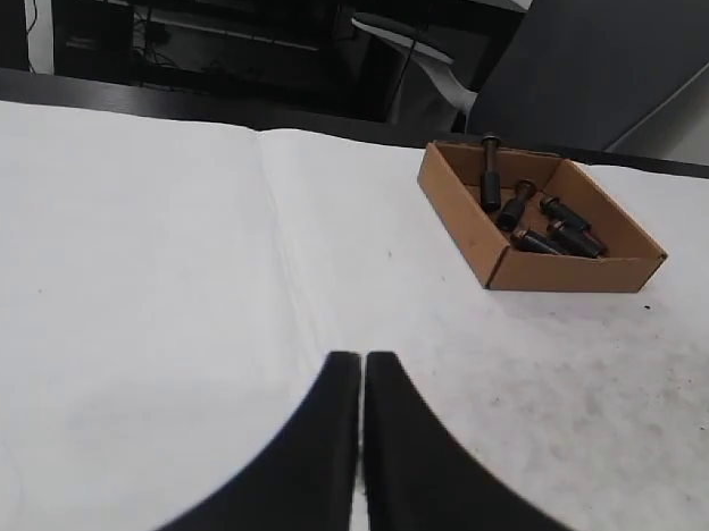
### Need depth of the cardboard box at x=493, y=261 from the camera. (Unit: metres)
I'd say 0.394 metres.

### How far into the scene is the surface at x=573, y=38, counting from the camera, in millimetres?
1047 millimetres or so.

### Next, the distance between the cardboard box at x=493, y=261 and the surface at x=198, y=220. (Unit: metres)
Close to 0.206 metres.

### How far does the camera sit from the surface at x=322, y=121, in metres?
0.564 metres or so.

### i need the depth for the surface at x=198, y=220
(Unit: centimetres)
37.9 centimetres from the camera.

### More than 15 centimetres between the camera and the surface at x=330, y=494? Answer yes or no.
No.

